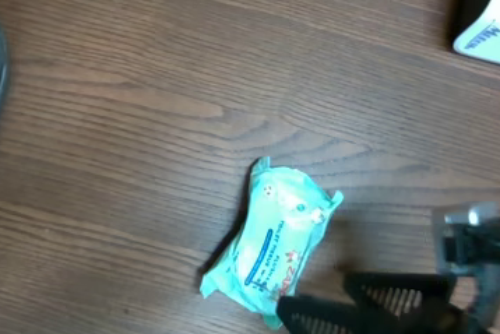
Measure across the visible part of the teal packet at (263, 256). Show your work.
Physical size ~ 11.6 cm
Edges: (242, 303), (302, 172)
Size in pixels = sqrt((302 - 242)**2 + (303 - 172)**2) = 144 px
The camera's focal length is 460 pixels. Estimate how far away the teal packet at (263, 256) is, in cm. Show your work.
Depth = focal length * physical size / size in pixels = 460 * 11.6 / 144 = 37.1 cm
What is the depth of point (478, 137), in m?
0.402
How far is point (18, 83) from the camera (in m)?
0.376
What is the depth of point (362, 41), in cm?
39.8
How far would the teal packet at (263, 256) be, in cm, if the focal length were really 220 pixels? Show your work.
Depth = focal length * physical size / size in pixels = 220 * 11.6 / 144 = 17.7 cm
